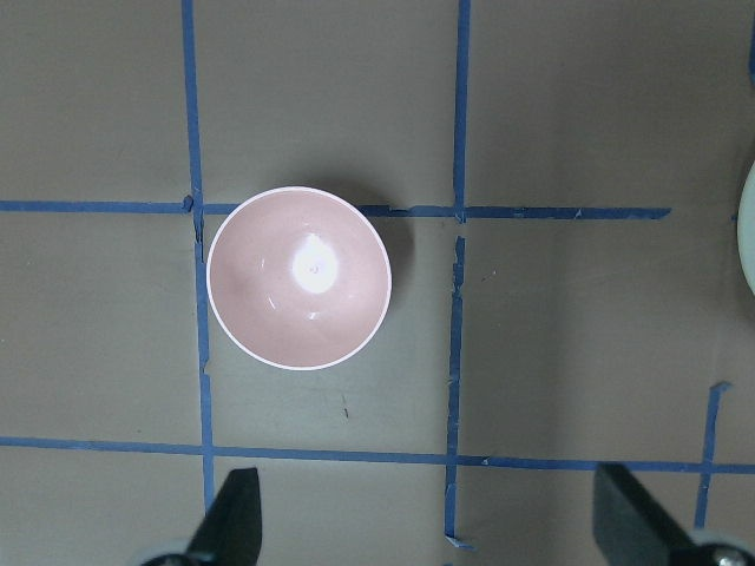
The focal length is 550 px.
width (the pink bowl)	6 inches
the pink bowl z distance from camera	20 inches
